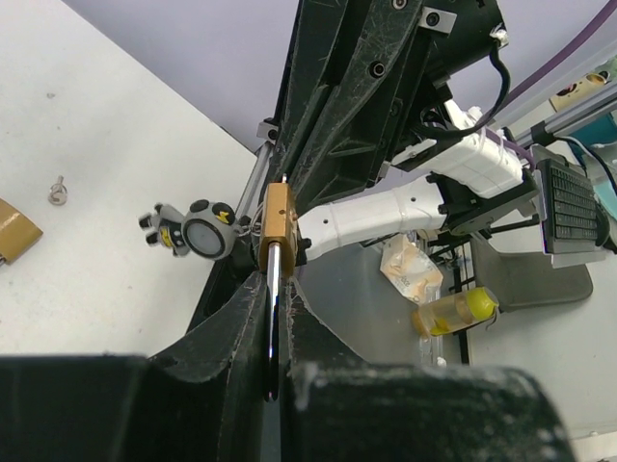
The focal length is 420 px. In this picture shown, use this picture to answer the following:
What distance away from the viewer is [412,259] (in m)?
0.94

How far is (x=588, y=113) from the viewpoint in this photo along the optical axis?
64.5cm

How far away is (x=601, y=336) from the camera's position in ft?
7.09

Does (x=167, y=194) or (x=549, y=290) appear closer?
(x=167, y=194)

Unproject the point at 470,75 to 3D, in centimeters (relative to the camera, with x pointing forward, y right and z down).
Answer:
(73.7, 28.1, -27.0)

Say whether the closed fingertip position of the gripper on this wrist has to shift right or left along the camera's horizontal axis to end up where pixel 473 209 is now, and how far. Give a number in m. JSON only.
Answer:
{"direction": "right", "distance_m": 0.218}

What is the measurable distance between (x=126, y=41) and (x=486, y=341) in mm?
2575

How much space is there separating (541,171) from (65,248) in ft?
2.20

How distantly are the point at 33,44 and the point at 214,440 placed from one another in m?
0.71

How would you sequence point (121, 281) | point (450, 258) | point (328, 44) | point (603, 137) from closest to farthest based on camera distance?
point (328, 44)
point (121, 281)
point (603, 137)
point (450, 258)

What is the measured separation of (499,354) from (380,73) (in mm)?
2680

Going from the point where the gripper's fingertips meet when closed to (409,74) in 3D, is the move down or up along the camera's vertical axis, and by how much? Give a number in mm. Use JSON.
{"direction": "up", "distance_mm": 101}

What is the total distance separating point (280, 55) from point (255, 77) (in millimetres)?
62

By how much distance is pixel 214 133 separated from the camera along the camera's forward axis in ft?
2.48

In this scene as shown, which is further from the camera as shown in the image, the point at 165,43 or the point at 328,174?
the point at 165,43

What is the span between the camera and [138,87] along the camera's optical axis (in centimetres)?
67.7

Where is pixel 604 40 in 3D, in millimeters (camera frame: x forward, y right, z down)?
(680, 469, -301)

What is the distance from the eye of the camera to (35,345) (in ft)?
1.39

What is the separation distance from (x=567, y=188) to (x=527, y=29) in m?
0.26

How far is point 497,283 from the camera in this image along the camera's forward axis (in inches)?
96.97

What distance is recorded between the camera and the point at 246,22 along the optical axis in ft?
2.23

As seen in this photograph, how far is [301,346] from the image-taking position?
0.08 meters

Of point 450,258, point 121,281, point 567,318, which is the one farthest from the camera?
point 450,258

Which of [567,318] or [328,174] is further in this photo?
[567,318]

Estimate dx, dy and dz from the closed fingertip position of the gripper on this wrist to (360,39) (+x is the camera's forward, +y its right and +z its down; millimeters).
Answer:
(41, 35, -105)

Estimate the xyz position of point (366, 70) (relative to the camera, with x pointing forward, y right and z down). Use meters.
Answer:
(0.189, 0.026, -0.072)

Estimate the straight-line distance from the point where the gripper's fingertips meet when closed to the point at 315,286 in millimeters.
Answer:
623
